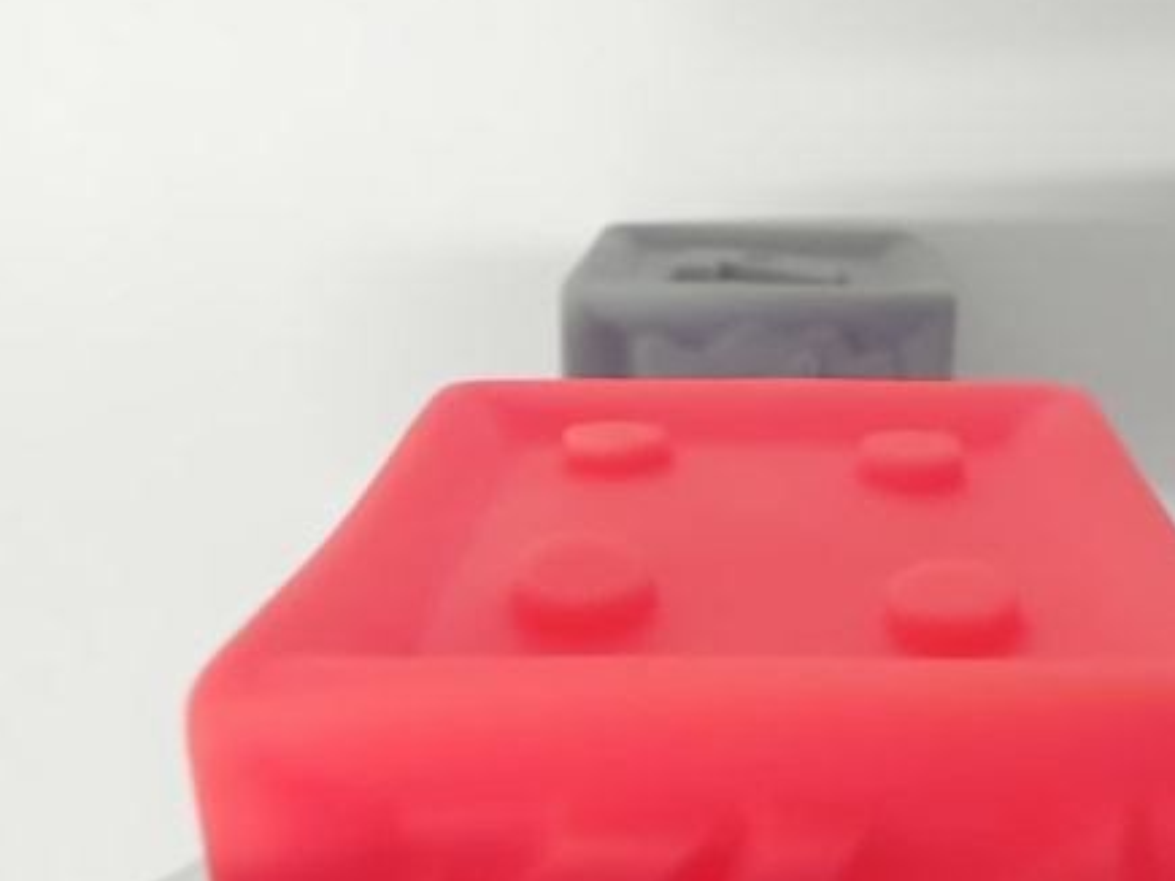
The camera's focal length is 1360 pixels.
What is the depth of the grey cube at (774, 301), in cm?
18.6
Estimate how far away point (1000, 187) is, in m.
0.235
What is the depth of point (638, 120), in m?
0.231
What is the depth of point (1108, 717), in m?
0.069
